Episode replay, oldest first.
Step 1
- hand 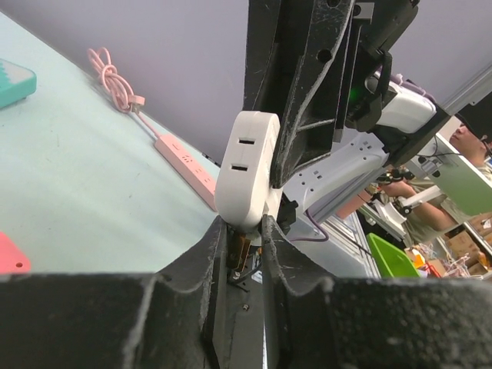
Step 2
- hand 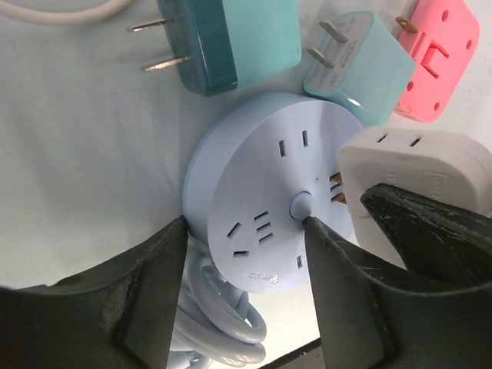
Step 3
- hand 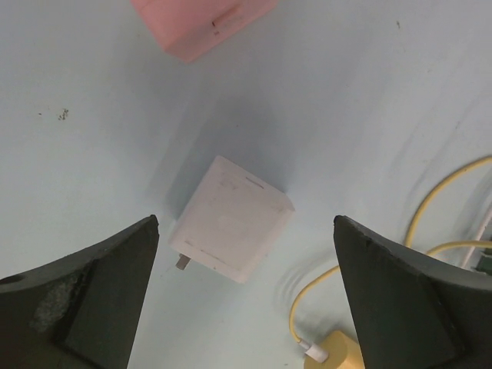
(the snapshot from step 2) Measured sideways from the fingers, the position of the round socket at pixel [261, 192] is 0.7 cm right.
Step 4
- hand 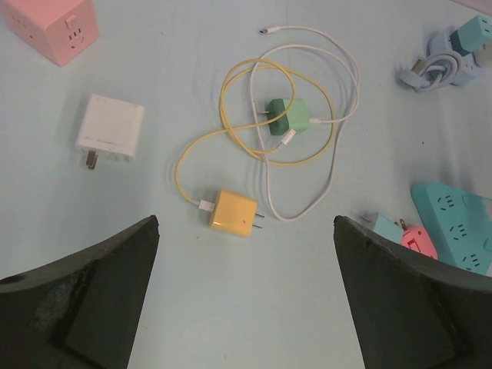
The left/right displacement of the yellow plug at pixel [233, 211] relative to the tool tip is 1.4 cm left.
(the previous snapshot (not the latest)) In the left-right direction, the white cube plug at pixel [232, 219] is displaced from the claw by 0.7 cm left.
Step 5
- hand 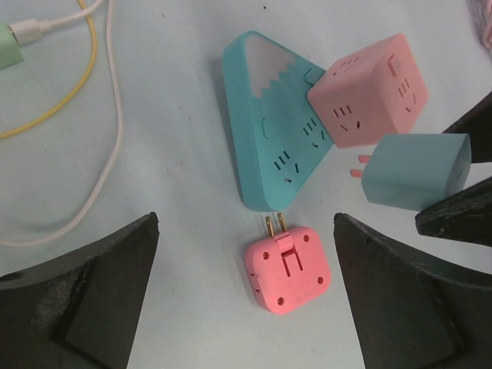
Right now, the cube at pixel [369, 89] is 13.1 cm from the gripper tips.
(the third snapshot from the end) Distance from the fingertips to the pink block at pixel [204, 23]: 8.9 cm.
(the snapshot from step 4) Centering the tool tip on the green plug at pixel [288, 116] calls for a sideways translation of 5.1 cm right.
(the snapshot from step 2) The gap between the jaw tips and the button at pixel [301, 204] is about 2.9 cm.
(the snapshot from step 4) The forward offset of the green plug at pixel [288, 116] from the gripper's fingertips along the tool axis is 21.3 cm.
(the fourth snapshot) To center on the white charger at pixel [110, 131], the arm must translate left.
